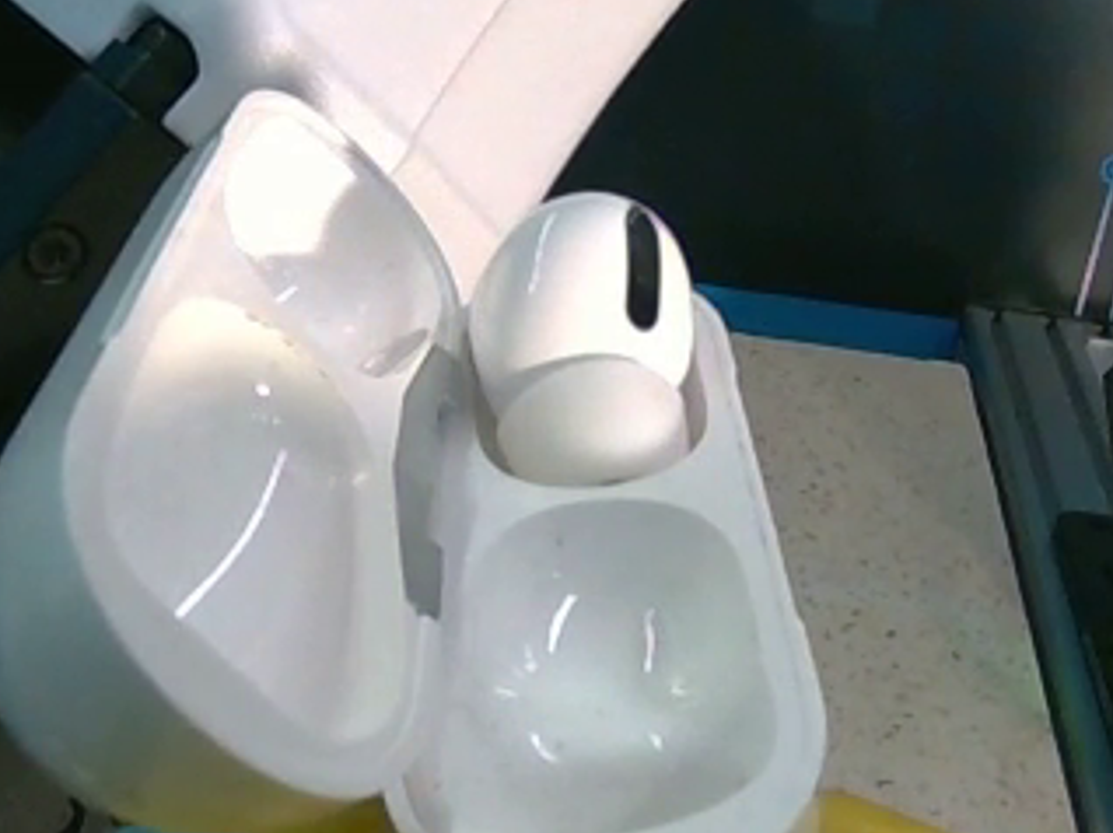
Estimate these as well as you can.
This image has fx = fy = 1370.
the charging case observed depth: 6.2 cm.
the white earbud observed depth: 8.3 cm.
grip width for the white earbud: 1.4 cm.
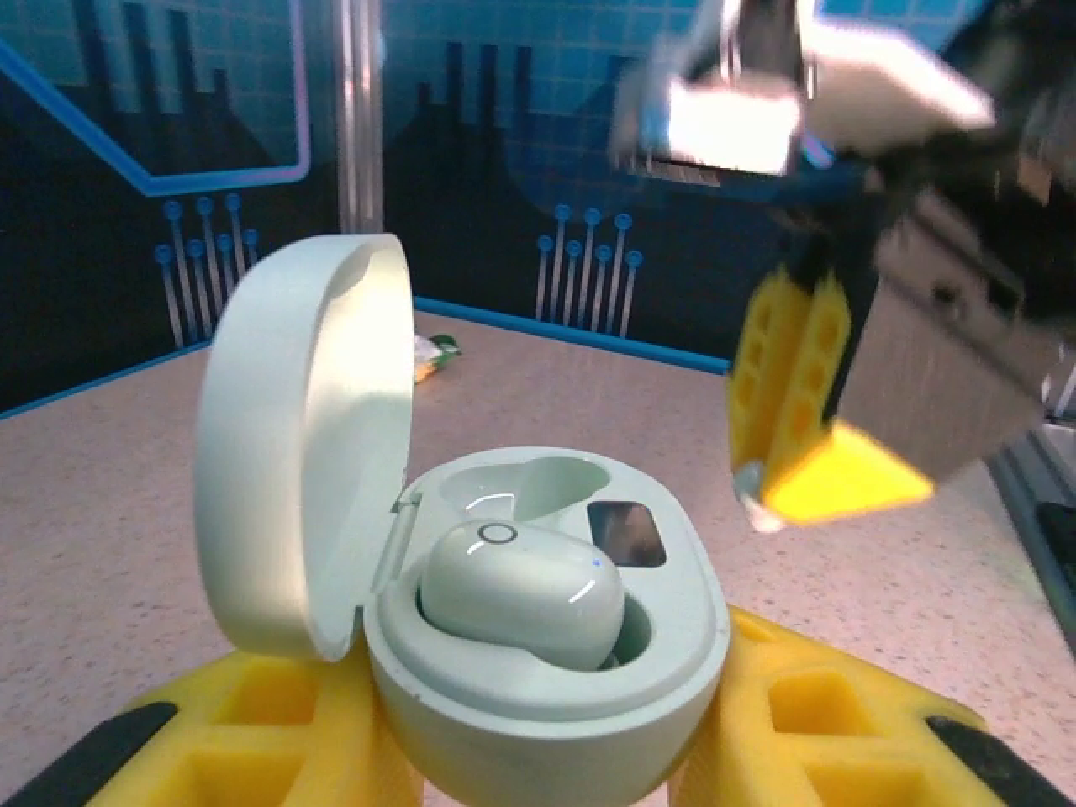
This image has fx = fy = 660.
the glossy white seated earbud observed depth: 6.2 cm.
the charging case observed depth: 4.8 cm.
grip width for the glossy white seated earbud: 1.2 cm.
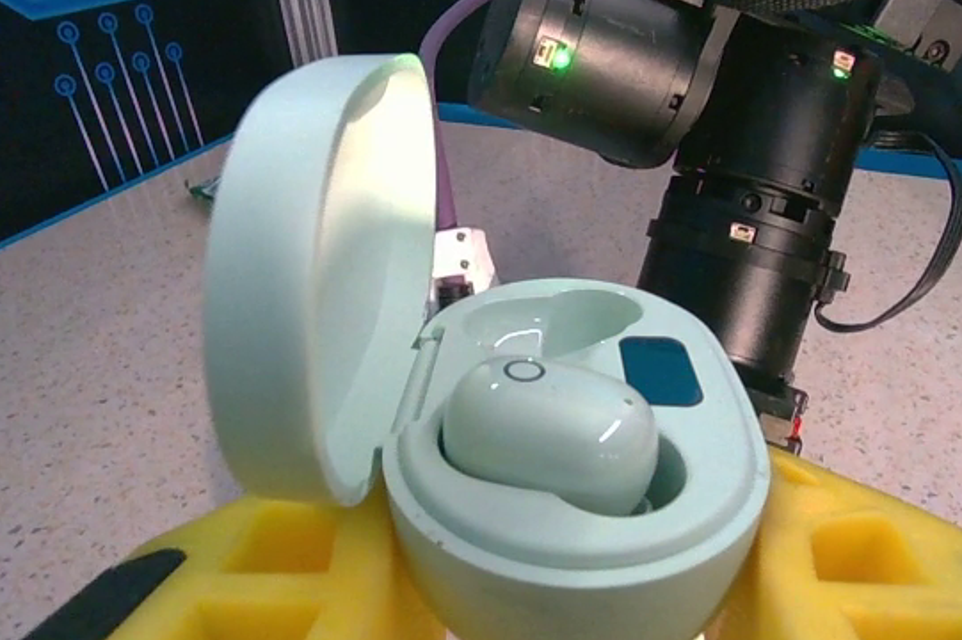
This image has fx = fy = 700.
the charging case observed depth: 7.6 cm.
the earbud observed depth: 6.1 cm.
grip width for the earbud: 1.2 cm.
